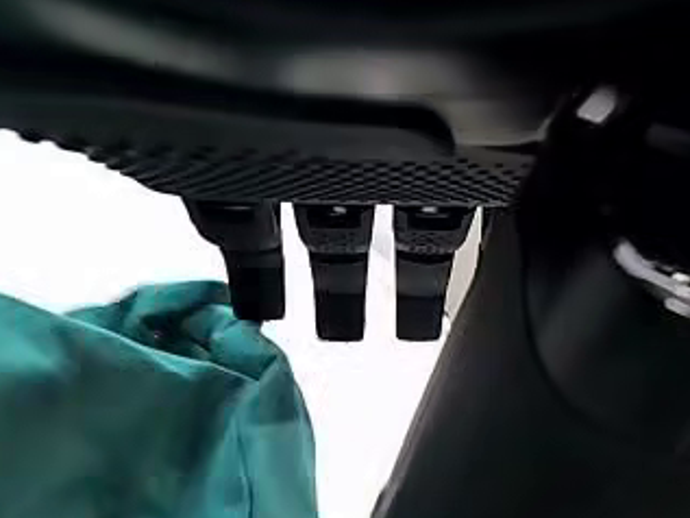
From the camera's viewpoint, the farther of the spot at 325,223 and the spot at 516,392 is the spot at 325,223.
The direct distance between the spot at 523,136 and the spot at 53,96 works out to two inches.
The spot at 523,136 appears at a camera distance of three inches.
